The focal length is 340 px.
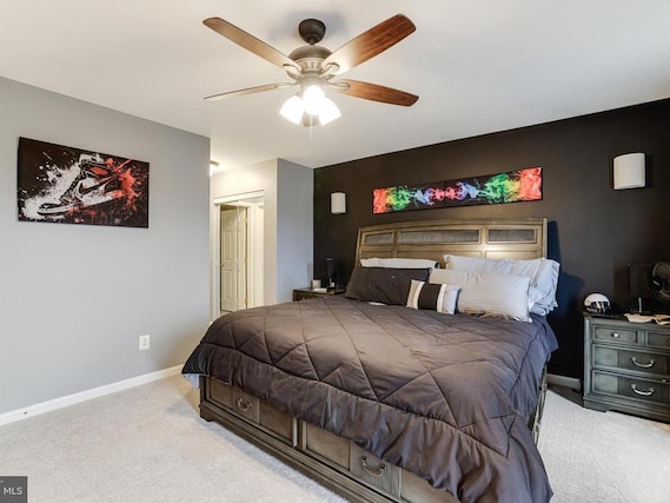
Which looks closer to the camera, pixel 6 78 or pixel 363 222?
pixel 6 78

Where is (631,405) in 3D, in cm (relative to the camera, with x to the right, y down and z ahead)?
(221, 115, 262)

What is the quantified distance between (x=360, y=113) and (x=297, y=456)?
2.71 m

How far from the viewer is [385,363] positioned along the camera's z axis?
5.25 feet

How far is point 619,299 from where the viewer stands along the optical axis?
9.93ft

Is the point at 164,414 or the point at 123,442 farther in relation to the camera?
the point at 164,414

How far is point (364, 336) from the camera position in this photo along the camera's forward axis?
6.47 ft

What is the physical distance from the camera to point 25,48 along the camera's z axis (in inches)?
81.0

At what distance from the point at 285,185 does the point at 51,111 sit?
2.58m

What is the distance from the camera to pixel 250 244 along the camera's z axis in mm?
6009

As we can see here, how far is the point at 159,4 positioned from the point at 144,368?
2.91m

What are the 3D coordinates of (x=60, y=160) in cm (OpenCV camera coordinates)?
(-218, -72, 262)

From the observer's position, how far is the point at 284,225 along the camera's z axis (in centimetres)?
461

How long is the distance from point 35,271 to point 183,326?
1348 millimetres

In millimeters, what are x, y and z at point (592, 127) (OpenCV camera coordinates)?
(2297, -1104, 3119)

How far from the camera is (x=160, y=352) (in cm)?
327

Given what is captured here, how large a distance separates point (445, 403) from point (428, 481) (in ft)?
1.01

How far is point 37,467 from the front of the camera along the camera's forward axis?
1.88 meters

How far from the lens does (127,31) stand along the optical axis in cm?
190

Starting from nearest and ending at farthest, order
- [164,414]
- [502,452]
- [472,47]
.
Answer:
[502,452] → [472,47] → [164,414]

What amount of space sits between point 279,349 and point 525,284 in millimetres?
1939

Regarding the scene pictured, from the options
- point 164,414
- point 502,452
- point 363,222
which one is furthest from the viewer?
point 363,222
